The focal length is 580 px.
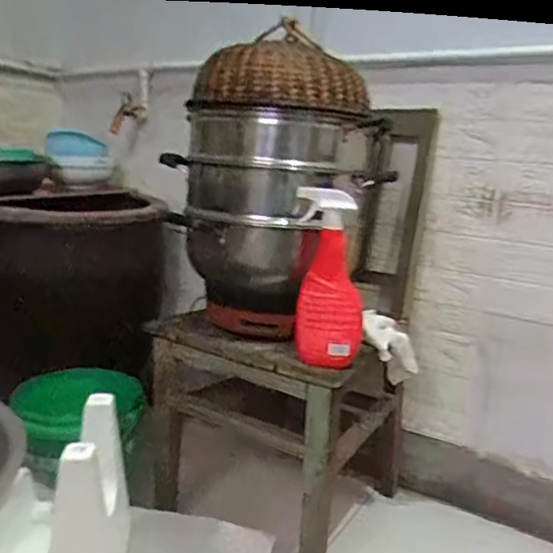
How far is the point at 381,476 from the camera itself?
4.492 feet

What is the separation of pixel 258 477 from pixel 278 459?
7.9 centimetres

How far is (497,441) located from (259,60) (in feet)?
3.03

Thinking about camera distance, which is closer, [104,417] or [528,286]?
[104,417]

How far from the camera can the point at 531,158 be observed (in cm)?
110.8

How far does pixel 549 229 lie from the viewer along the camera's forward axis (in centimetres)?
111.4

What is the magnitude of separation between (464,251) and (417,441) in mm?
455

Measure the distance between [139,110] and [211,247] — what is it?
0.63 m

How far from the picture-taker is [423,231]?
122.3 cm

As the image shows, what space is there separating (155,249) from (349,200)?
0.62 meters

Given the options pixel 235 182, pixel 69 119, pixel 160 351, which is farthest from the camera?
pixel 69 119

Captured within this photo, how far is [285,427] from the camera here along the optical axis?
0.97 meters

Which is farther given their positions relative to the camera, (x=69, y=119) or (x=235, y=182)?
(x=69, y=119)

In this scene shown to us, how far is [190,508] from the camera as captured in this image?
1176 millimetres

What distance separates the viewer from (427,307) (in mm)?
1251

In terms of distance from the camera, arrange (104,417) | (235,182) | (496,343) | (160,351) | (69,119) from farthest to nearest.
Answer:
1. (69,119)
2. (496,343)
3. (160,351)
4. (235,182)
5. (104,417)

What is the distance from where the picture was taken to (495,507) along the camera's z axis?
1250mm

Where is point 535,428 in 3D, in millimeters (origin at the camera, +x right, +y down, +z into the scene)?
(530, 311, 1188)

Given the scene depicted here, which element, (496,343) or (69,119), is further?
(69,119)

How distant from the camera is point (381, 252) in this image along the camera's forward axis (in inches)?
48.83

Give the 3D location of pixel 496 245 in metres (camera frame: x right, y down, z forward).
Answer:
(0.444, -0.063, 1.167)

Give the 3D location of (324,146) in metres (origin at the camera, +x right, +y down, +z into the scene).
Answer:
(0.076, -0.205, 0.914)

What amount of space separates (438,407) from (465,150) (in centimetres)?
56.0
